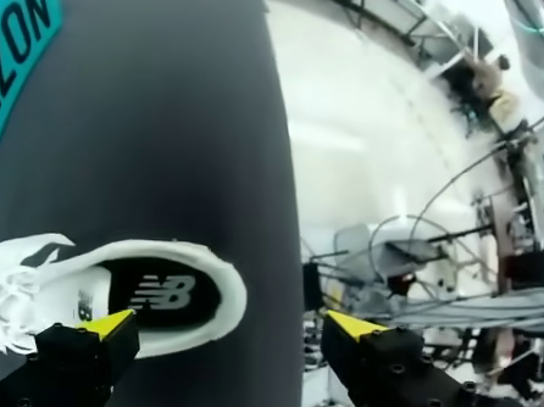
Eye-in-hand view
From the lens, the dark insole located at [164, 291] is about 19 cm away.
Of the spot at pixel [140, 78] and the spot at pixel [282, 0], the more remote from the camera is the spot at pixel [282, 0].
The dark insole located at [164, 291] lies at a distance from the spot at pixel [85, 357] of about 15 cm.
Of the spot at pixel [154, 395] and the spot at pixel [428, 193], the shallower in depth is the spot at pixel [154, 395].
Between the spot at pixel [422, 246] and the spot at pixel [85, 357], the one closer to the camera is the spot at pixel [85, 357].
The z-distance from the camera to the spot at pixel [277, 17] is 169 cm.
